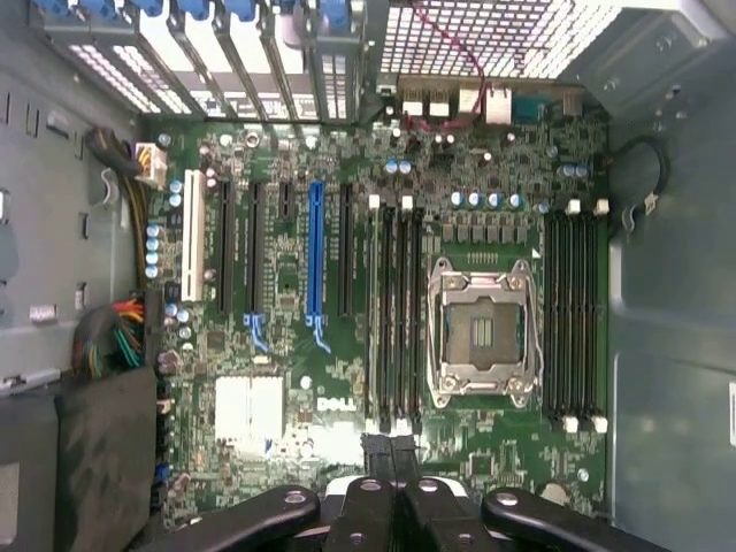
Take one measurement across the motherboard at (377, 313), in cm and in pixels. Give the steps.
Physical span ≈ 30.4 cm
Opposite edges: (163, 318), (605, 309)
Apparent span = √((605 − 163)² + (318 − 309)²) = 442 px
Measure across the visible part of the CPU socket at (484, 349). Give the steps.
Physical span ≈ 8.4 cm
Opposite edges: (484, 273), (484, 395)
Apparent span = 395 − 273 = 122 px
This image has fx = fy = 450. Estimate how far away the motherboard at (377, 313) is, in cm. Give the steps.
Distance from the camera = focal length × physical span / apparent span = 450 × 30.4 / 442 = 31.0 cm
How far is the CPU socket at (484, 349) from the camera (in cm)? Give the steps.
Distance from the camera = focal length × physical span / apparent span = 450 × 8.4 / 122 = 31.0 cm
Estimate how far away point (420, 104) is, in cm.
30.2
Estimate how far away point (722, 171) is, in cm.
22.2
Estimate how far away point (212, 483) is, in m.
0.306
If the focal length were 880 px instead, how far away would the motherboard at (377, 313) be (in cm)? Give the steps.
Distance from the camera = focal length × physical span / apparent span = 880 × 30.4 / 442 = 60.5 cm
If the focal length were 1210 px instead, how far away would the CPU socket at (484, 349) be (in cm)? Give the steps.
Distance from the camera = focal length × physical span / apparent span = 1210 × 8.4 / 122 = 83.3 cm
